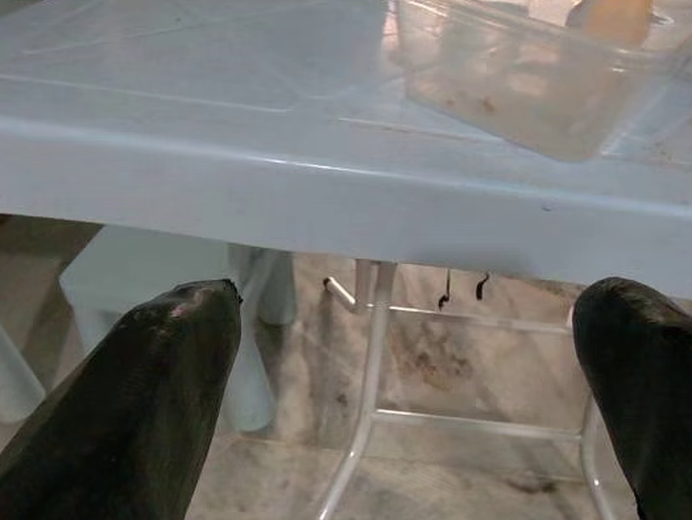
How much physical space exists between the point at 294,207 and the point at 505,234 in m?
0.074

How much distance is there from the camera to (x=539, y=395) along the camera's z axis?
101.7 centimetres

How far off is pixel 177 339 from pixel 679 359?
0.068 m

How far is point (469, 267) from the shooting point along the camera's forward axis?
191 millimetres

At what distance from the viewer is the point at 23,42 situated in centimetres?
25.6

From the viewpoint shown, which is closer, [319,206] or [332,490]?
[319,206]

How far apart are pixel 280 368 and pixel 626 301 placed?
986mm

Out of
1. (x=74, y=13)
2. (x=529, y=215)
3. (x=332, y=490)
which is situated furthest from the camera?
(x=332, y=490)

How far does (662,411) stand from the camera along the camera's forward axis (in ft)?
0.235

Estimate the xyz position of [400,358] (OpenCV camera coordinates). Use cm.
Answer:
(10.9, 19.5, 106.5)

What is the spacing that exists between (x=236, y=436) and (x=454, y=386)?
1.356ft

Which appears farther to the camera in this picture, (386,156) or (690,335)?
(386,156)

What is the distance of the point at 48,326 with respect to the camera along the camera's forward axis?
107.5cm

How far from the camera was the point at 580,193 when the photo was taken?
177 millimetres

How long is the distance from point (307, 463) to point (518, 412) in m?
0.402

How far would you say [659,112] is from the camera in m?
0.238

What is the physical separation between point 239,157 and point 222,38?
124 millimetres

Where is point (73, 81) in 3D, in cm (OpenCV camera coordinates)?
(-11.0, -7.2, 22.4)

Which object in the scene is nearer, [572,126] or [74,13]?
[572,126]

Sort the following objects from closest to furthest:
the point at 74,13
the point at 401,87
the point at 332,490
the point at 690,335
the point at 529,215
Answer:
the point at 690,335 < the point at 529,215 < the point at 401,87 < the point at 74,13 < the point at 332,490

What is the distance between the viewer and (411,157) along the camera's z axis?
19.1cm

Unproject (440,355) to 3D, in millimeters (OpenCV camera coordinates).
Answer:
(193, 193, 1077)

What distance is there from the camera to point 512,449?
36.90 inches
